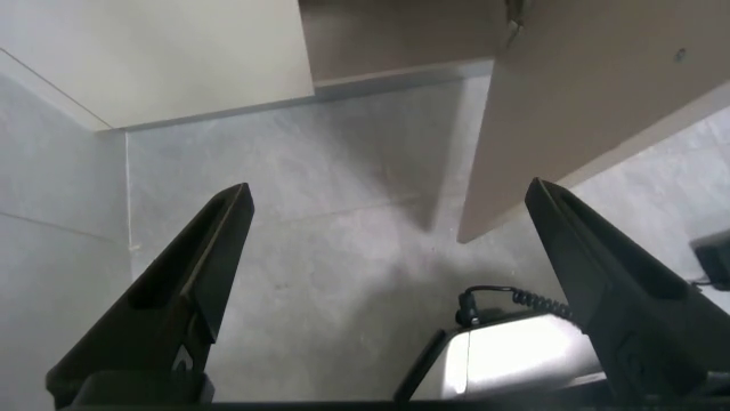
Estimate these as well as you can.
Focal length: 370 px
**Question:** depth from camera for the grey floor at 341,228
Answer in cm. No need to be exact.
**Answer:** 77 cm.

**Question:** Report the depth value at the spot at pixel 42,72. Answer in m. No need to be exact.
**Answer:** 0.50 m.

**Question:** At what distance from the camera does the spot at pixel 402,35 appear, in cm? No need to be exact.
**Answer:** 69 cm.

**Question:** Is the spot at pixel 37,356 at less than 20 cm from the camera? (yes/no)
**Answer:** No.

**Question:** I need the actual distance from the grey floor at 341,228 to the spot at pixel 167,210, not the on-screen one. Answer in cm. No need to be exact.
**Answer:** 36 cm.

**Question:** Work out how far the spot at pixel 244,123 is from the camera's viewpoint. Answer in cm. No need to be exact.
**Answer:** 80 cm.

